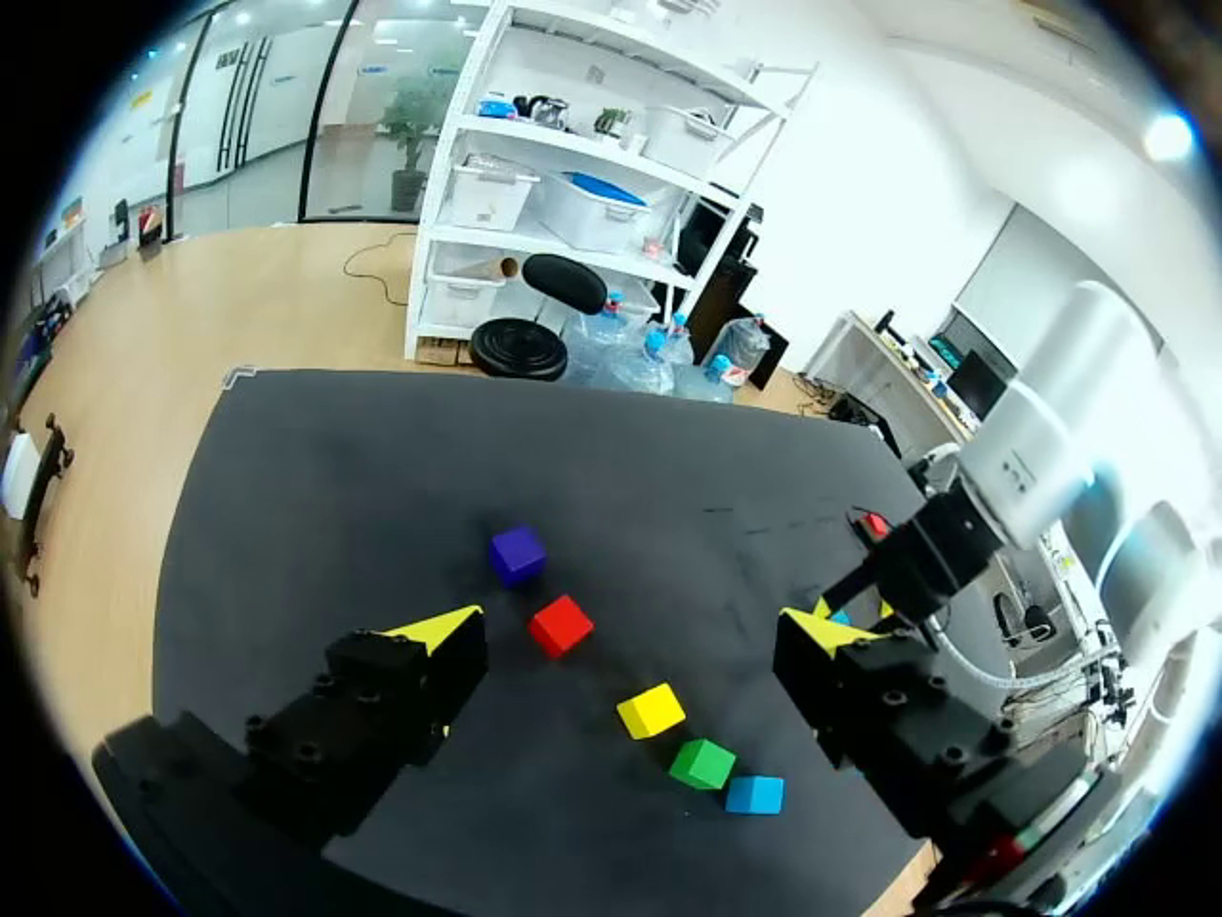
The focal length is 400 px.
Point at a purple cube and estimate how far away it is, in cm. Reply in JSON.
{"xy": [516, 553], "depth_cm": 27.0}
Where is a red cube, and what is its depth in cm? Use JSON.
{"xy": [562, 625], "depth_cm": 24.8}
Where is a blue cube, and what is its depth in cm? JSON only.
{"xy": [753, 793], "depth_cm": 20.3}
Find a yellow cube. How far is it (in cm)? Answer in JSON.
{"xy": [652, 711], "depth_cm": 22.8}
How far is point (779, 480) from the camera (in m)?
0.51
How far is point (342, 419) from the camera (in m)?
0.30
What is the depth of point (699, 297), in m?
1.79
